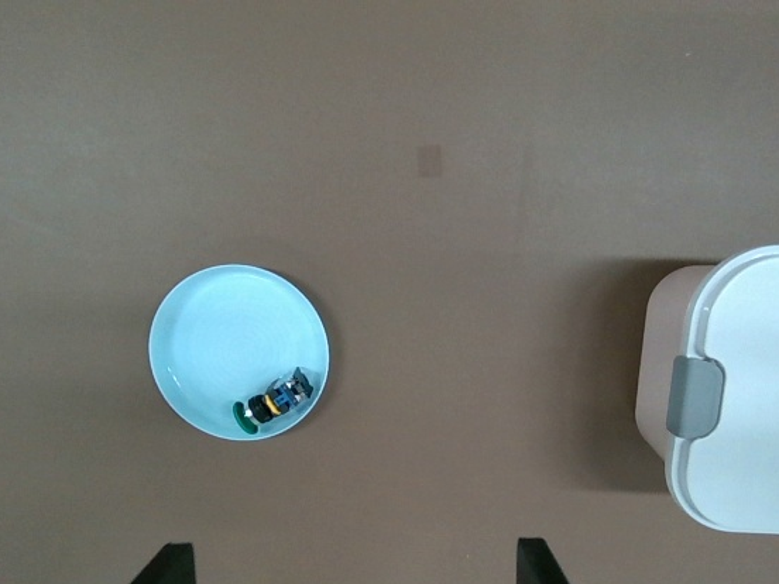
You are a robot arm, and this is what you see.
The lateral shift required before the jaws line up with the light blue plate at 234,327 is 15.7 centimeters to the left.
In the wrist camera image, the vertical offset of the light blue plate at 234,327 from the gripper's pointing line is 4.4 centimeters up.
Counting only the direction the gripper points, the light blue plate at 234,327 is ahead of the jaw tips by 41.3 centimeters.
